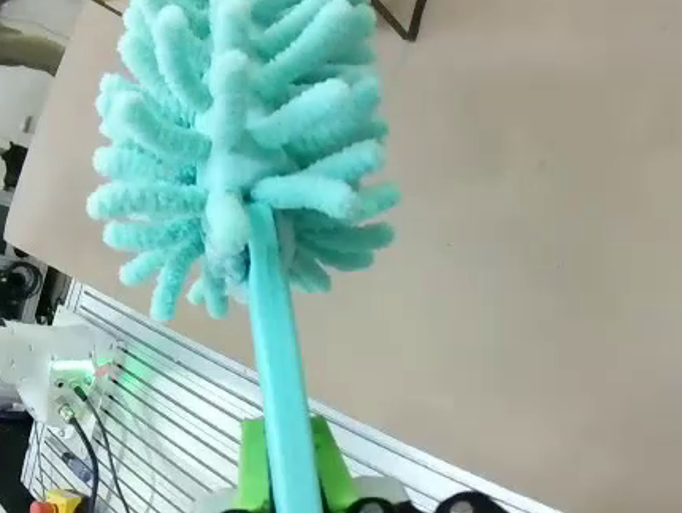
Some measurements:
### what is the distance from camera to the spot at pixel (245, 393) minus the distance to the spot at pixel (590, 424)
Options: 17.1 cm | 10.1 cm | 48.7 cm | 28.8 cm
28.8 cm

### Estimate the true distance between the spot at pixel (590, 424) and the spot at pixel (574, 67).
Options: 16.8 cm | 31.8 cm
31.8 cm

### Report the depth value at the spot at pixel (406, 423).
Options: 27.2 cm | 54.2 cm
54.2 cm

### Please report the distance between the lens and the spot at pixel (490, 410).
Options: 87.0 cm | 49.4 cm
49.4 cm

